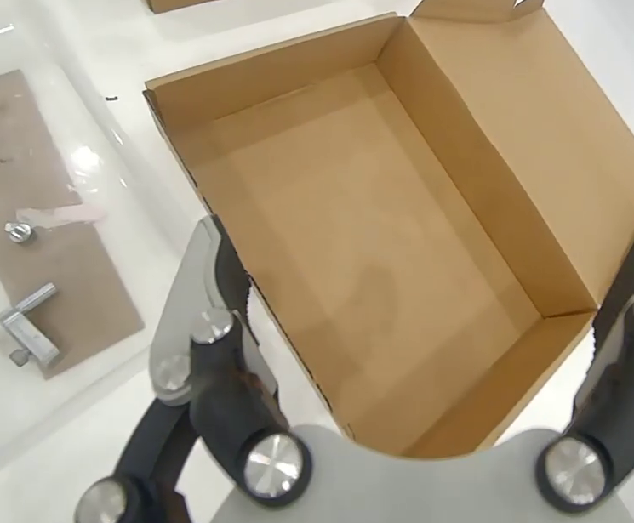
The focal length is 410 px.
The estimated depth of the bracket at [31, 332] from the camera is 282 millimetres.
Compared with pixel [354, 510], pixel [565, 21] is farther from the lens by 1399 millimetres.
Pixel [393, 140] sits 370 millimetres from the camera.
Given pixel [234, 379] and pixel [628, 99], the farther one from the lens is pixel [628, 99].
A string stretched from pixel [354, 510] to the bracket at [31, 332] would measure 279 millimetres.
